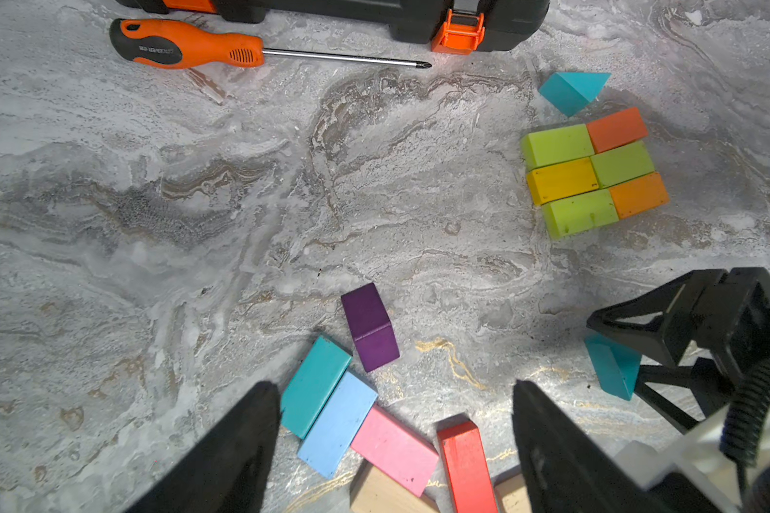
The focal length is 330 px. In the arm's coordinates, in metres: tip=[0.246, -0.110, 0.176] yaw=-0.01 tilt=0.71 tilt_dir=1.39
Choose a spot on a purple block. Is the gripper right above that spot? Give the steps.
Purple block: pixel (367, 316)
Going straight down, the gripper lands at: (369, 339)
Offset right in the image: about -0.001 m
Offset up in the image: about 0.015 m
Image right, in the arm's axes = (cos(yaw), sin(yaw)) = (cos(-0.01), sin(-0.01)) = (1.000, -0.010)
Image up, in the arm's axes = (-sin(yaw), cos(yaw)) = (0.010, 1.000)
Move = offset right * image right + offset up * image up = -0.001 * (1.000, -0.010) + 0.015 * (0.010, 1.000) = (-0.001, 0.015) m
New position = tip + move = (0.246, -0.110) + (-0.001, 0.015) = (0.245, -0.095) m
Distance to move = sqrt((-0.001)^2 + 0.015^2) = 0.015 m
Lined up (within 0.02 m)? 0.015 < 0.02, so yes
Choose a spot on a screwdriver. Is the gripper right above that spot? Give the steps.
Screwdriver: pixel (170, 44)
Going straight down, the gripper lands at: (369, 339)
Offset right in the image: about -0.156 m
Offset up in the image: about 0.208 m
Image right, in the arm's axes = (cos(yaw), sin(yaw)) = (cos(-0.01), sin(-0.01)) = (1.000, -0.010)
Image up, in the arm's axes = (-sin(yaw), cos(yaw)) = (0.010, 1.000)
Move = offset right * image right + offset up * image up = -0.156 * (1.000, -0.010) + 0.208 * (0.010, 1.000) = (-0.154, 0.210) m
New position = tip + move = (0.246, -0.110) + (-0.154, 0.210) = (0.092, 0.100) m
Distance to move = sqrt((-0.154)^2 + 0.210^2) = 0.260 m
Lined up (within 0.02 m)? 0.260 >= 0.02, so no
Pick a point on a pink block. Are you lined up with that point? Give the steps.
Pink block: pixel (406, 457)
Going straight down, the gripper lands at: (369, 339)
Offset right in the image: about 0.029 m
Offset up in the image: about -0.078 m
Image right, in the arm's axes = (cos(yaw), sin(yaw)) = (cos(-0.01), sin(-0.01)) = (1.000, -0.010)
Image up, in the arm's axes = (-sin(yaw), cos(yaw)) = (0.010, 1.000)
Move = offset right * image right + offset up * image up = 0.029 * (1.000, -0.010) + (-0.078) * (0.010, 1.000) = (0.028, -0.078) m
New position = tip + move = (0.246, -0.110) + (0.028, -0.078) = (0.274, -0.188) m
Distance to move = sqrt(0.028^2 + (-0.078)^2) = 0.083 m
Lined up (within 0.02 m)? 0.083 >= 0.02, so no
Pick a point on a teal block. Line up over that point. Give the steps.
Teal block: pixel (318, 374)
Going straight down, the gripper lands at: (369, 339)
Offset right in the image: about -0.035 m
Offset up in the image: about -0.022 m
Image right, in the arm's axes = (cos(yaw), sin(yaw)) = (cos(-0.01), sin(-0.01)) = (1.000, -0.010)
Image up, in the arm's axes = (-sin(yaw), cos(yaw)) = (0.010, 1.000)
Move = offset right * image right + offset up * image up = -0.035 * (1.000, -0.010) + (-0.022) * (0.010, 1.000) = (-0.035, -0.022) m
New position = tip + move = (0.246, -0.110) + (-0.035, -0.022) = (0.211, -0.132) m
Distance to move = sqrt((-0.035)^2 + (-0.022)^2) = 0.041 m
Already lined up (within 0.02 m)? 0.041 >= 0.02, so no
